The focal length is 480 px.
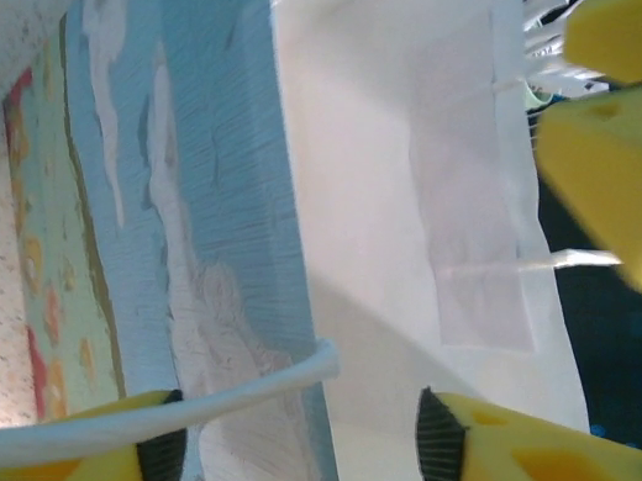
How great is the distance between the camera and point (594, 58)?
0.136m

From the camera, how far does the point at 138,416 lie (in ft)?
0.232

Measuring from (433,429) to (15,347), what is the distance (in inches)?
11.01

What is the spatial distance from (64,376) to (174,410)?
18.8 centimetres

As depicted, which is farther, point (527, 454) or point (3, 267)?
point (3, 267)

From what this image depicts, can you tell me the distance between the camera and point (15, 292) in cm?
27.8

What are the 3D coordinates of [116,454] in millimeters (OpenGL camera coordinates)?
(-28, -30, -64)

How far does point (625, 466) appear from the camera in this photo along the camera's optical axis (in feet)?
0.211

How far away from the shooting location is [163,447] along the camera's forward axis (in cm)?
7.9

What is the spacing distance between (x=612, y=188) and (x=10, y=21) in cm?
34.5

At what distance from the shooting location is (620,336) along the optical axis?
0.693 meters

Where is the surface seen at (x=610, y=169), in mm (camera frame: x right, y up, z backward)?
(55, 14, -94)

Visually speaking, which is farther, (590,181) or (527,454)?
(590,181)

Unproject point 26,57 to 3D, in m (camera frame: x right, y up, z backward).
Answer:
(-0.189, 0.118, -0.295)

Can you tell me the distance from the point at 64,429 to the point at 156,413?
0.045ft

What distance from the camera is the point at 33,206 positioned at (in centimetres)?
24.6

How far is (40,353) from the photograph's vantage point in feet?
0.855

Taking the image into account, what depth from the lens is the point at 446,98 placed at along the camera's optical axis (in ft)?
0.680

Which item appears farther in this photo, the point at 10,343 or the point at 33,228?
the point at 10,343

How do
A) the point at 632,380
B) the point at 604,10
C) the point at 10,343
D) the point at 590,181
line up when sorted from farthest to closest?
the point at 632,380 > the point at 10,343 > the point at 604,10 > the point at 590,181

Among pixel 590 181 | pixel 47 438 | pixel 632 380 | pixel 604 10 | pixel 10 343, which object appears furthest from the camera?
pixel 632 380

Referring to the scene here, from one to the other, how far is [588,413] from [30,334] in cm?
74.4
